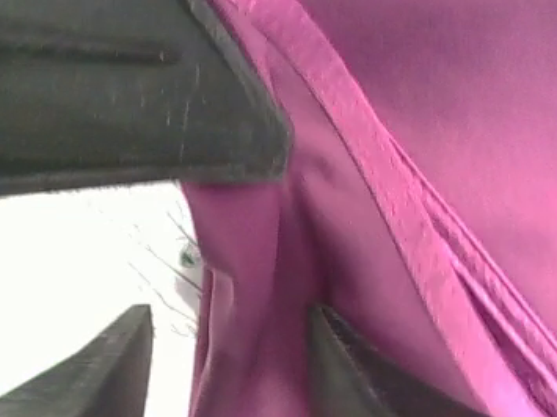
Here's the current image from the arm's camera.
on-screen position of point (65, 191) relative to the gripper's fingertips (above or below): above
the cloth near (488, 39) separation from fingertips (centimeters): 8.4
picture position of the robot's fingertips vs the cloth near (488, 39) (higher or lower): lower
